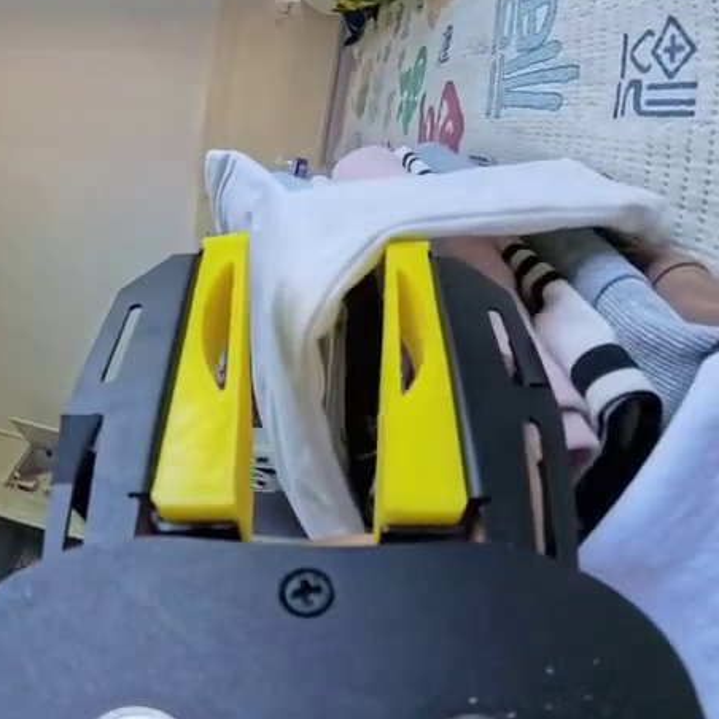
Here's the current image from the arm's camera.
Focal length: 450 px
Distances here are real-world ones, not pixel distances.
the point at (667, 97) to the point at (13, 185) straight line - 11.0 ft
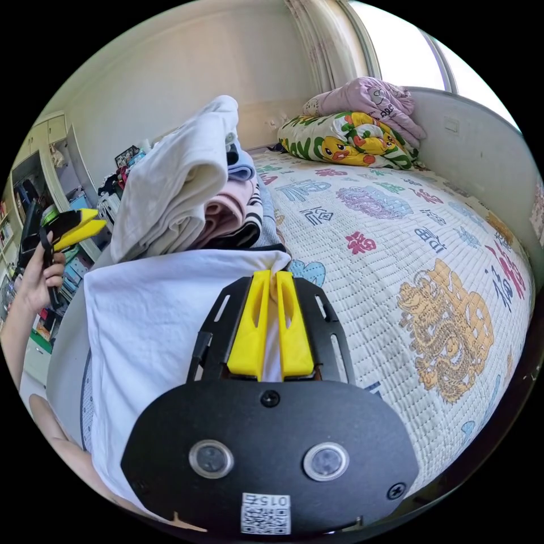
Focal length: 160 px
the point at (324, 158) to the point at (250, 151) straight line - 4.9 ft
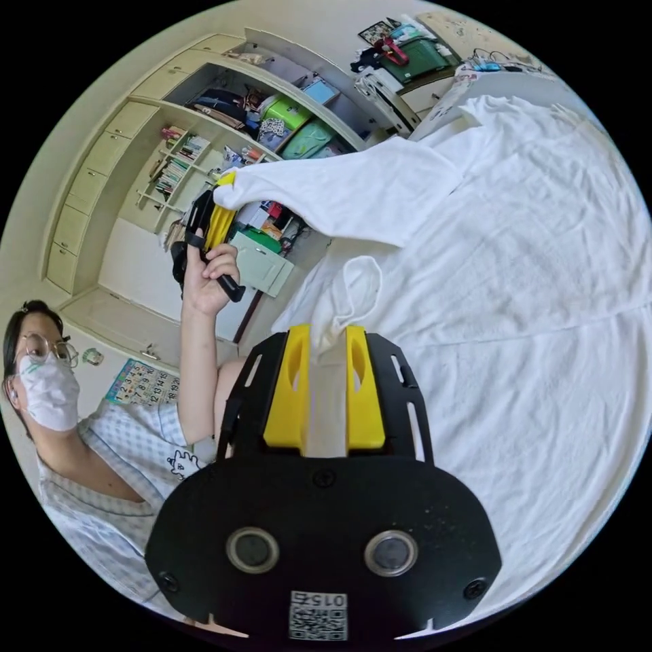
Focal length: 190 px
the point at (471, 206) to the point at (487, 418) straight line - 0.9 ft
